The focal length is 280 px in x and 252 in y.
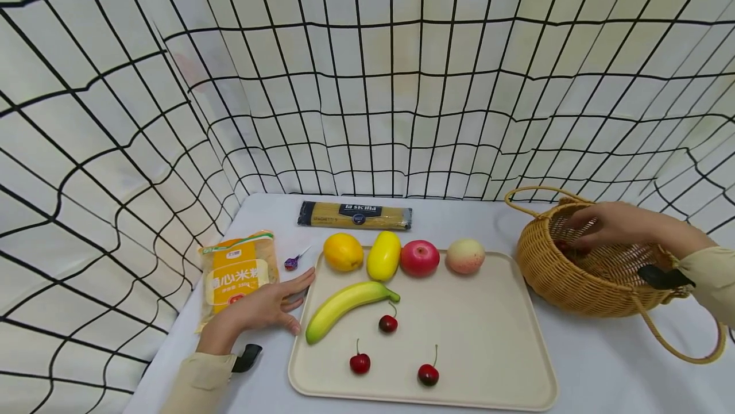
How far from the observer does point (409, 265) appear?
0.555m

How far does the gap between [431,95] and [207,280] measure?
0.580 metres

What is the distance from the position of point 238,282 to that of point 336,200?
298 mm

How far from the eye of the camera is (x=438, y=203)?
731 millimetres

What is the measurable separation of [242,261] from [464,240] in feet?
1.449

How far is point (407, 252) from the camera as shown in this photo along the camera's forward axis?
558 millimetres

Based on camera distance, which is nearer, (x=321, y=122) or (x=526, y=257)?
(x=526, y=257)

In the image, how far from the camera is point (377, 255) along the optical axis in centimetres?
56.1

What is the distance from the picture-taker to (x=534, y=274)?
0.516 m

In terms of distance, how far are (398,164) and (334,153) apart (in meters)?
0.158

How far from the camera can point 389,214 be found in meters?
0.667

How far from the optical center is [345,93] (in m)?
0.545

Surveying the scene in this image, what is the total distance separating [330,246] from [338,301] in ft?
0.380

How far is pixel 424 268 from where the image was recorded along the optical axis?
556 millimetres

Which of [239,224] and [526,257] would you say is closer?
[526,257]

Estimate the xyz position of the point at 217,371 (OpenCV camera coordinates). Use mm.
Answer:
(-218, 245, 375)

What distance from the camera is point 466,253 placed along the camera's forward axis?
544mm

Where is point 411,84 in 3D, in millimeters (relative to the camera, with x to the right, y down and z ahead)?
(59, -259, 537)

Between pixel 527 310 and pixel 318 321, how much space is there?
1.270 ft

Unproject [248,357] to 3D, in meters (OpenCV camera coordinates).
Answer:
(-0.206, 0.261, 0.436)

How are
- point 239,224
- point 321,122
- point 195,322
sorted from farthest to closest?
1. point 239,224
2. point 321,122
3. point 195,322

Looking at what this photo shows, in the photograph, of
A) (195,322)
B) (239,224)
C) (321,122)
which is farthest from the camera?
(239,224)

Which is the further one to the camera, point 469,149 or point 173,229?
point 469,149
